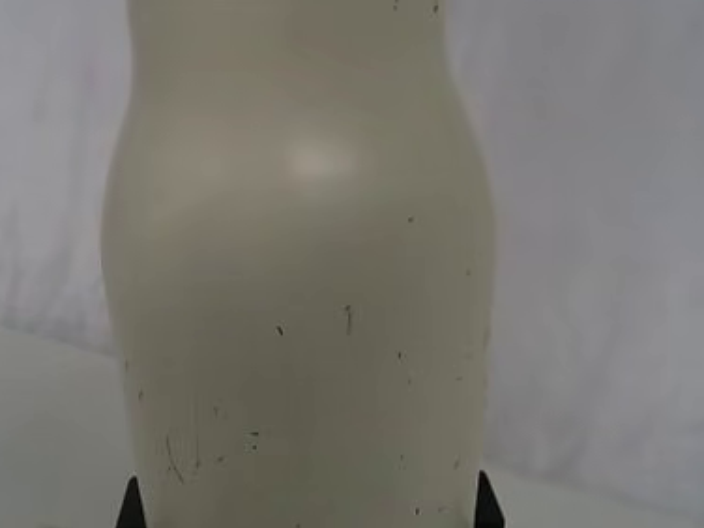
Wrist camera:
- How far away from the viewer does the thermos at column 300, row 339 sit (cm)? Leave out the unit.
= 11.1
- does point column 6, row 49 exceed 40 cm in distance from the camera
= yes
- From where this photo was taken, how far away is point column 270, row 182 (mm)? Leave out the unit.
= 103
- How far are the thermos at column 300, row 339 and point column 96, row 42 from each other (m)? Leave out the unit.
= 0.472
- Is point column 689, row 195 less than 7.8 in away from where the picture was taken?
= no
